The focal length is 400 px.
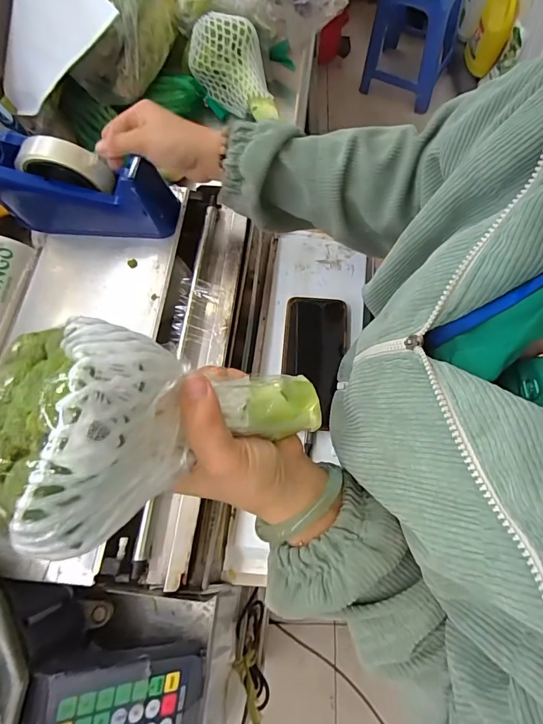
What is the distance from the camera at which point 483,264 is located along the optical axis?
212 millimetres

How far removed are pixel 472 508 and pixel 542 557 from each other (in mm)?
38

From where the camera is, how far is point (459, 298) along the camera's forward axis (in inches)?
8.82

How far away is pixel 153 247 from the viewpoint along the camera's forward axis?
0.527m

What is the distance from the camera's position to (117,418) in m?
0.201

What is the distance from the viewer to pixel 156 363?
22.3 cm

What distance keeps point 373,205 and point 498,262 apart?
0.191 metres

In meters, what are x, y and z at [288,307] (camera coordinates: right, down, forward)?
(0.024, -0.075, 0.519)

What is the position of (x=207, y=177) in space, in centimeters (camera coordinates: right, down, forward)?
(-6.4, -19.2, 40.2)

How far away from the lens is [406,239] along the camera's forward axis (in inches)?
12.48

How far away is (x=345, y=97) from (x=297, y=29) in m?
1.243

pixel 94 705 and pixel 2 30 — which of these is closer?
pixel 94 705

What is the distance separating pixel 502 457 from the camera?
0.188 m

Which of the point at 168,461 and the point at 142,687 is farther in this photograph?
the point at 142,687

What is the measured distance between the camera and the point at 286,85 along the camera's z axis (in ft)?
2.345

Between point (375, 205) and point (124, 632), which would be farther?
point (124, 632)

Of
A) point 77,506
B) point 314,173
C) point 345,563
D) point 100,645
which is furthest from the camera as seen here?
point 100,645

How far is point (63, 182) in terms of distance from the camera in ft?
1.546

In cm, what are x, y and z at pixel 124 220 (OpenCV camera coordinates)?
(-18.1, -18.2, 51.0)

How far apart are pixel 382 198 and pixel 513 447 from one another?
266 mm

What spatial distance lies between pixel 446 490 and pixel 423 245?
0.634 ft

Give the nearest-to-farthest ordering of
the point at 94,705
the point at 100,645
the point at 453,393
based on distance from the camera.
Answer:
1. the point at 453,393
2. the point at 94,705
3. the point at 100,645

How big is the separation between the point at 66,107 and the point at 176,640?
0.783 meters
